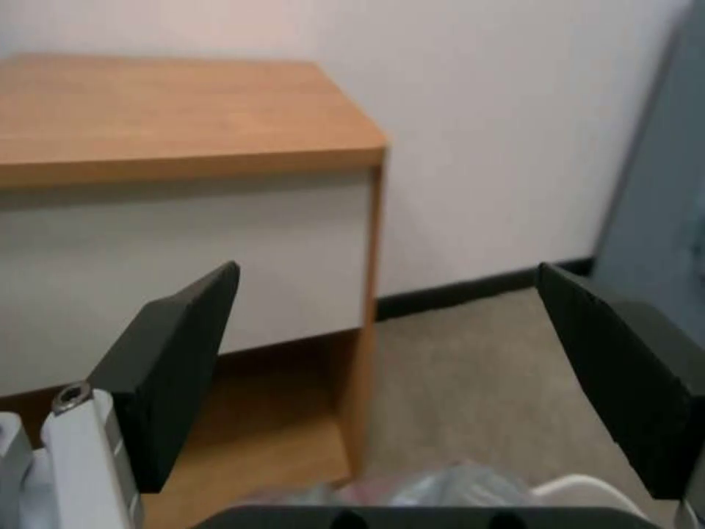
**Along the optical axis, what's the offset from the bag at pixel (455,484) to point (575,138) in cm? Leave out the unit.**
57.7

**Point (185,502) vs point (327,256): is the first one farther from the camera? Answer yes or no.**
yes

**Could you check if point (595,258) is closer to the camera than 150 cm? Answer yes or no.**
yes

**If I drew a straight line from point (663,70) to the table at pixel (184,110), how long would it be in cm? Leave out the unit.**
105.7

**Find the distance between the table at pixel (184,110) and the camera. Give it in cm. Leave out the unit.**
33.1

**How much distance separates the camera from point (255,303) in cm? Leave out the unit.**
34.0

**How far from point (672,141) is point (595,258) in cm? Leave out the unit.**
29.6

